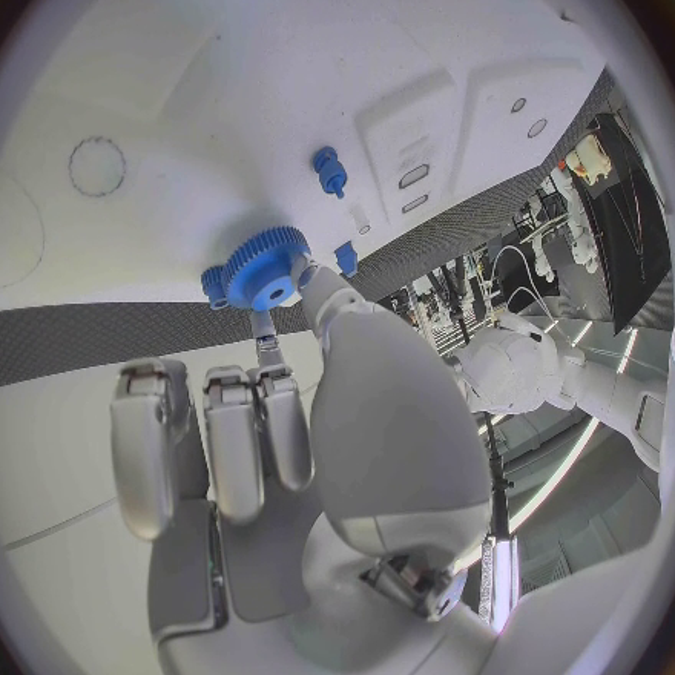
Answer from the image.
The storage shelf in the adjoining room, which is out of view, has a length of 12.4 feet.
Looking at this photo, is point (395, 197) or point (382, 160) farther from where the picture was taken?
Point (395, 197)
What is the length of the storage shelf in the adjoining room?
12.4 feet
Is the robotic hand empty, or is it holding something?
Holding something
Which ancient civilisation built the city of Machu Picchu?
The Inca civilisation
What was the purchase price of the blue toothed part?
The price cannot be determined from the photo.
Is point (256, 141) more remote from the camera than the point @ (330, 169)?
No
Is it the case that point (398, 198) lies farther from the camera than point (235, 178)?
Yes
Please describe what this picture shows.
A robotic hand with grey and white fingers holds a blue toothed gear near a pale surface on which other small blue parts rest, with white robotic equipment in the background.
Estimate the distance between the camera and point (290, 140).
About 2.9 inches
